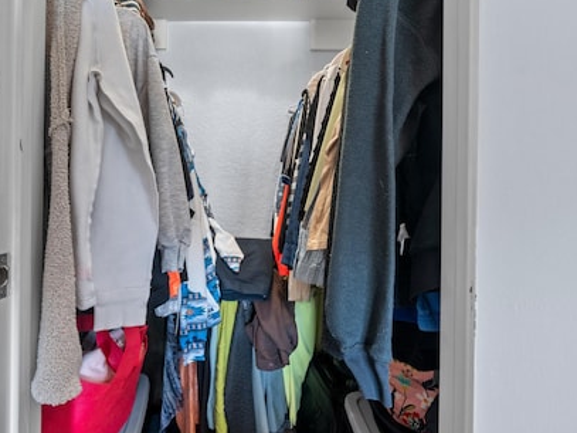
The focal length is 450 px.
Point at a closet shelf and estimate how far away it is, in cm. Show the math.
Location: (248, 6)
Edges: (143, 2), (353, 12)
Span in the image = √((353 - 143)² + (12 - 2)²) = 210 px
Physical span ≈ 66.3 cm
Distance = focal length · physical span / span in the image = 450 · 66.3 / 210 = 142.1 cm
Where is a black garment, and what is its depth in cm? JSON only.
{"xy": [382, 136], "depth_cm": 63.8}
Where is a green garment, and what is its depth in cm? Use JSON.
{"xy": [221, 371], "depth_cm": 122.7}
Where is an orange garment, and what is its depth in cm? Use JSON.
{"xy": [189, 409], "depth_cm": 121.5}
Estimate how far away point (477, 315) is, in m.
0.559
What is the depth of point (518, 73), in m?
0.524
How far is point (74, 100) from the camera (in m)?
0.679
